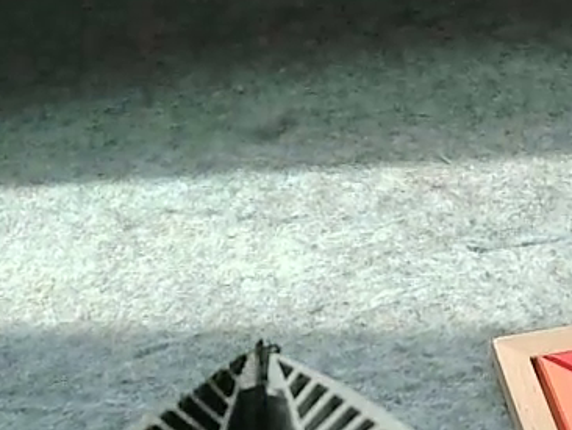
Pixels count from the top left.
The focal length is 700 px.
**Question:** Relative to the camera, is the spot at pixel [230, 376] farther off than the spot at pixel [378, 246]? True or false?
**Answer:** False

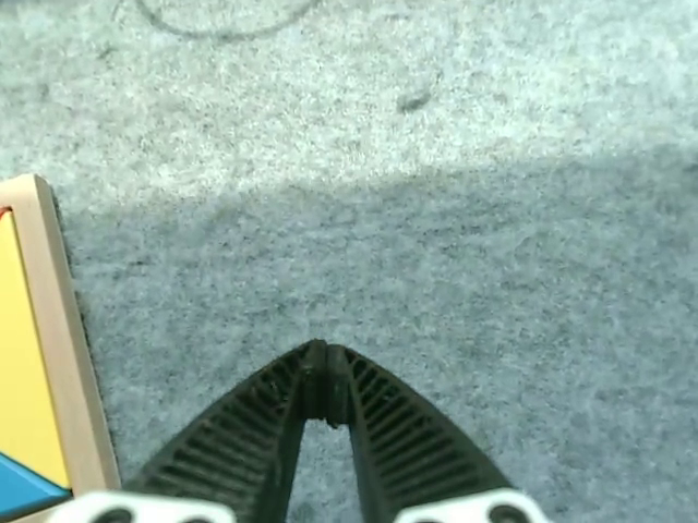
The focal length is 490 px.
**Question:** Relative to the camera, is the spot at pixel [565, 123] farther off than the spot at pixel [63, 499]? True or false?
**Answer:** True

